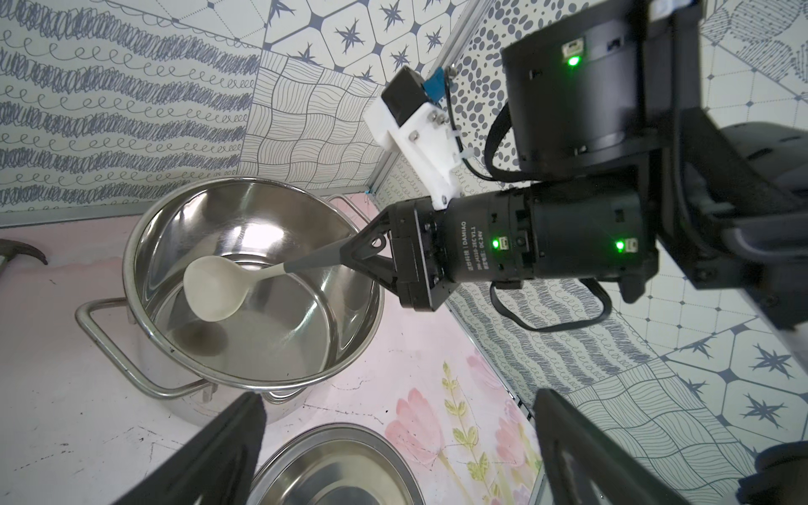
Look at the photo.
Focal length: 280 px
**How should I move, left or right, to get my gripper in line with the pot near (263, 217)?**
left

**Estimate how much forward motion is left before the fingertips come level with the pot near (263, 217).**
approximately 337mm

